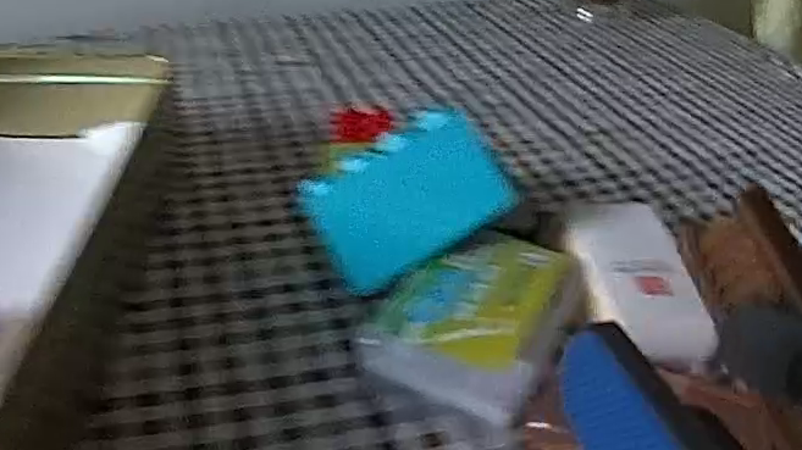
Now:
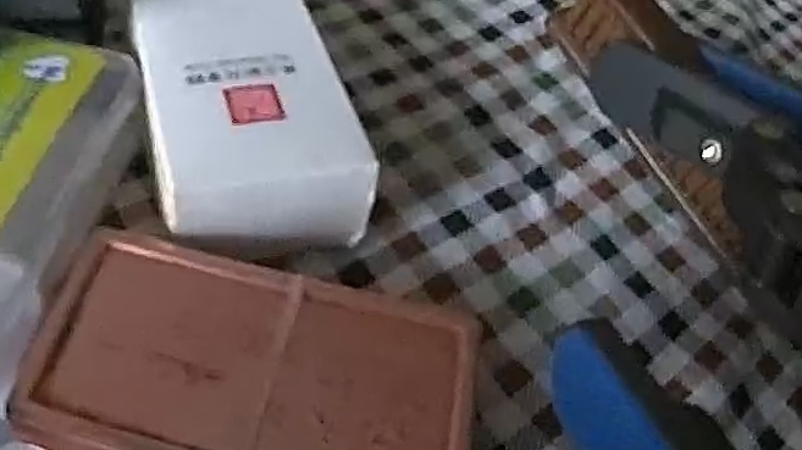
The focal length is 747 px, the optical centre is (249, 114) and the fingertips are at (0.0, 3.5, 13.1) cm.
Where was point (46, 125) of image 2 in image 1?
[544, 290]
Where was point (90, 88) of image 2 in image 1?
[560, 271]
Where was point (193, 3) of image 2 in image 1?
[607, 227]
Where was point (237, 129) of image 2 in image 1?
[645, 297]
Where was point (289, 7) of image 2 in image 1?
[661, 236]
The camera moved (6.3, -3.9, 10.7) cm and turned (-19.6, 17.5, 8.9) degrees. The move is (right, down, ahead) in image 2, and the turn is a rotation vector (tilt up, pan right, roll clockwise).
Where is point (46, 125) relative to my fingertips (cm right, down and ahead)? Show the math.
Match in image 1: (544, 290)
Lens distortion: too large to triangulate
Depth by eye: about 14.3 cm
Right of the camera = (x - centre x) * depth / focal length = (46 - 249) * 14.3 / 747 = -3.9 cm
Down from the camera = (y - centre y) * depth / focal length = (125 - 114) * 14.3 / 747 = 0.2 cm
From the fingertips = (right, down, depth) - fingertips = (-3.9, 0.2, 14.3) - (0.0, 3.5, 13.1) = (-3.9, -3.3, 1.2) cm
Is that point where the fingertips would close? no
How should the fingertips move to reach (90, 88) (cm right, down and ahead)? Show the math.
Match in image 1: (560, 271)
Lens distortion: too large to triangulate
Depth by eye: about 15.2 cm
Right of the camera = (x - centre x) * depth / focal length = (90 - 249) * 15.2 / 747 = -3.2 cm
Down from the camera = (y - centre y) * depth / focal length = (88 - 114) * 15.2 / 747 = -0.5 cm
From the fingertips = (right, down, depth) - fingertips = (-3.2, -0.5, 15.2) - (0.0, 3.5, 13.1) = (-3.2, -4.0, 2.1) cm
Is that point where the fingertips would close? no
